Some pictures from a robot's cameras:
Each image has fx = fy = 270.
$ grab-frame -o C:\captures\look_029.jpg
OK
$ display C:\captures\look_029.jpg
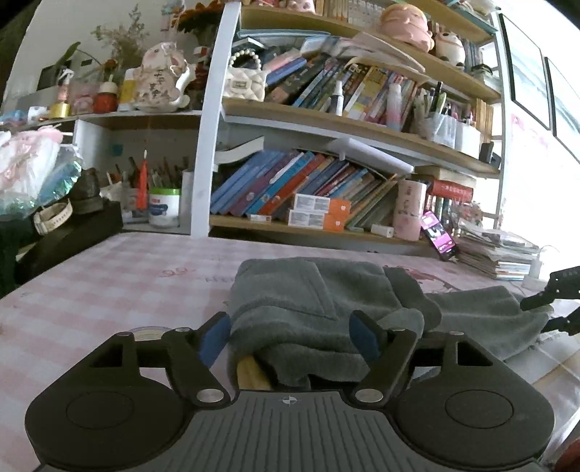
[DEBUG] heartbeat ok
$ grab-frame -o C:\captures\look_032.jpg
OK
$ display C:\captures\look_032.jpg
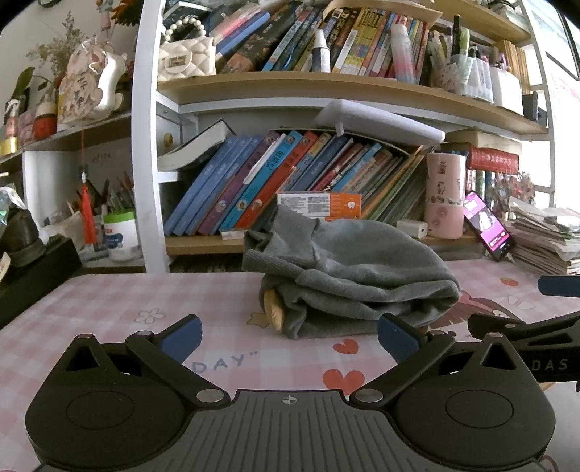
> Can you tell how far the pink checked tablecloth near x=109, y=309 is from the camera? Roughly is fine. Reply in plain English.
The depth is 304mm.
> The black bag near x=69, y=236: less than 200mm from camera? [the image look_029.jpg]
nope
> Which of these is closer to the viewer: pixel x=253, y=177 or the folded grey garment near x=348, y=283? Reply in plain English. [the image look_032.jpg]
The folded grey garment near x=348, y=283 is closest.
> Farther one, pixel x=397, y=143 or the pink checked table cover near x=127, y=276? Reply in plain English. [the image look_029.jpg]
Pixel x=397, y=143 is further.
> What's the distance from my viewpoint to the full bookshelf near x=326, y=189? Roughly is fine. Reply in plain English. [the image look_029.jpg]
Estimated at 713mm.
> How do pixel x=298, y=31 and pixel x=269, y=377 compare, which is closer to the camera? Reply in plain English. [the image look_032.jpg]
pixel x=269, y=377
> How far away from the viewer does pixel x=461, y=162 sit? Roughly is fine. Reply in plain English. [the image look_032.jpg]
Looks like 424mm.
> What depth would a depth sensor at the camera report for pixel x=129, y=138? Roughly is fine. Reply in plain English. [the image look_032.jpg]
The depth is 626mm.
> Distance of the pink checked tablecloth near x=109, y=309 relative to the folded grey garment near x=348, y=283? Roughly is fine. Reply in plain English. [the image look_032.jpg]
About 311mm apart.
